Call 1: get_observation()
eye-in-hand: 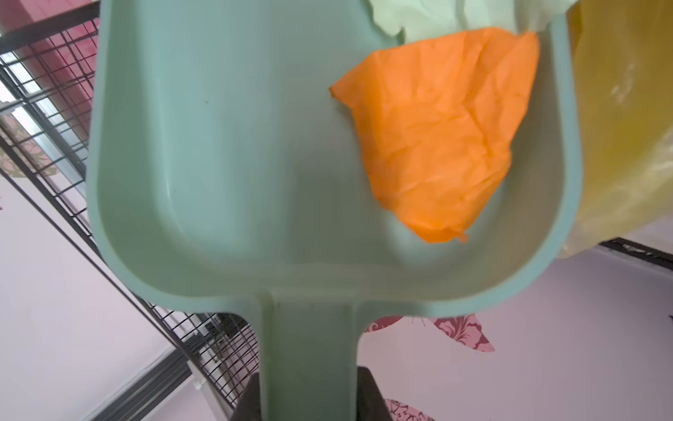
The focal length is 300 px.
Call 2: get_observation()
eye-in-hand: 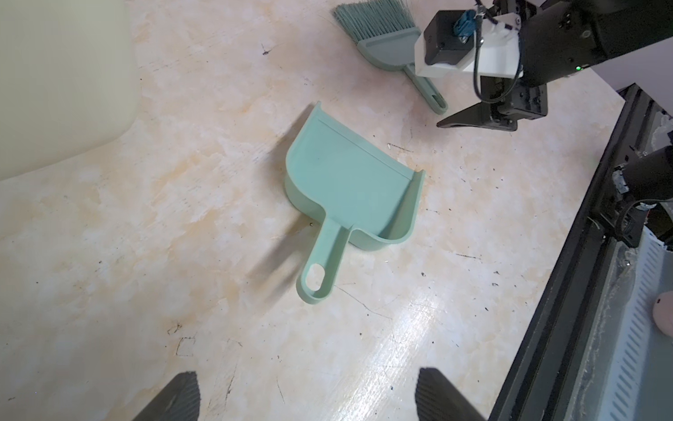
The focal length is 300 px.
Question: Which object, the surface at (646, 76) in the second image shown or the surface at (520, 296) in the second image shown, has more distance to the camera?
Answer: The surface at (646, 76) in the second image shown.

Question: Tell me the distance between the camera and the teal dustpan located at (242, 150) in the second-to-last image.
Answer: Approximately 11.8 cm.

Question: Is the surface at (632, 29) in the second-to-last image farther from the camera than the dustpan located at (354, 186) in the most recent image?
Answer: No.

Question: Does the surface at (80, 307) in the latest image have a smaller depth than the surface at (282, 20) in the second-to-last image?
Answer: No.

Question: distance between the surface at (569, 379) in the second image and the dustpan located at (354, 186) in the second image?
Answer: Approximately 28.7 cm.

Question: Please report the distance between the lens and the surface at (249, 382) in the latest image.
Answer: Approximately 21.8 cm.

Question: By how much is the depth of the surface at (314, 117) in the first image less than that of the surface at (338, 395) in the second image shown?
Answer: 12.1 cm.

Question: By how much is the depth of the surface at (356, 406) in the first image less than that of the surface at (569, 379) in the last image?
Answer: 24.9 cm.

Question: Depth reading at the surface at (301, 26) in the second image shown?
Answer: Approximately 39.6 cm.

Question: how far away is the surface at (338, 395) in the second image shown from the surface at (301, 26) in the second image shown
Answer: Approximately 40.0 cm.

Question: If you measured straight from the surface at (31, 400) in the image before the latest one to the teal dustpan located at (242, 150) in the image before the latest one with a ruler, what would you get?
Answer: Approximately 45.2 cm.

